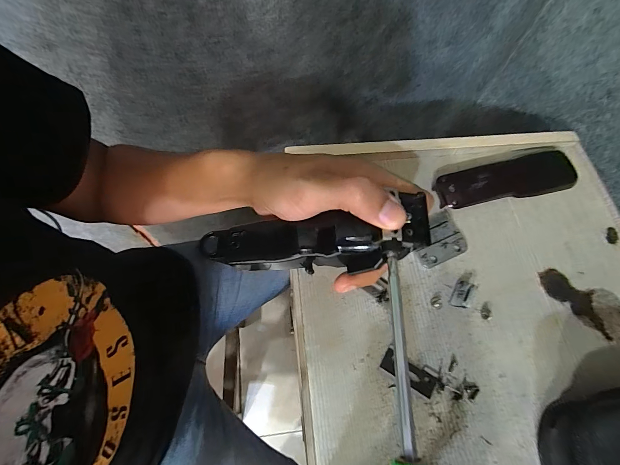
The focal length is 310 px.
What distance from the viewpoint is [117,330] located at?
0.36 metres

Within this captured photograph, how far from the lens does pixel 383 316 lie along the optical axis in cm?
24.2

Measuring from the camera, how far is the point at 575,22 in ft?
1.12

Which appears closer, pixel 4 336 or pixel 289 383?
pixel 4 336

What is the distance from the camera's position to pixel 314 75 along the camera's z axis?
481mm

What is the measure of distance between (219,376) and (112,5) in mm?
990

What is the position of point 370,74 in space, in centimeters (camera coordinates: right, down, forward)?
(9.7, -25.4, 49.7)

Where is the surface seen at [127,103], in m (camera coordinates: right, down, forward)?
(-0.285, -0.200, 0.480)

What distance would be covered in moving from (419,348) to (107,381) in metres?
0.34

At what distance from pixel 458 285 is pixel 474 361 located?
0.187 feet

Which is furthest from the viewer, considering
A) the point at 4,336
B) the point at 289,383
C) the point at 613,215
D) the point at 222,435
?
the point at 289,383

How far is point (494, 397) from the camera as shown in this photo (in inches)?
8.72

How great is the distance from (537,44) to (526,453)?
0.45 meters

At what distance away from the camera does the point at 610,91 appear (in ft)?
1.02

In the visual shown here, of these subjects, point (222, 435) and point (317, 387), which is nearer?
point (317, 387)

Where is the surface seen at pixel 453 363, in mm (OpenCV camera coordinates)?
(107, 98, 230)

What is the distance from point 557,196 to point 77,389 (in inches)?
19.61

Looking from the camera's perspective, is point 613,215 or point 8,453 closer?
point 8,453

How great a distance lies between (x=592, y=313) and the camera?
0.25 m

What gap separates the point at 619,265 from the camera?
0.871 ft

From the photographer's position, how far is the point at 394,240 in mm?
181

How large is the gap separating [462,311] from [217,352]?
99.2 centimetres

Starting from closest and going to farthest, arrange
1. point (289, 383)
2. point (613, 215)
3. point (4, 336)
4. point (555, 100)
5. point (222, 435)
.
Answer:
point (4, 336)
point (613, 215)
point (555, 100)
point (222, 435)
point (289, 383)
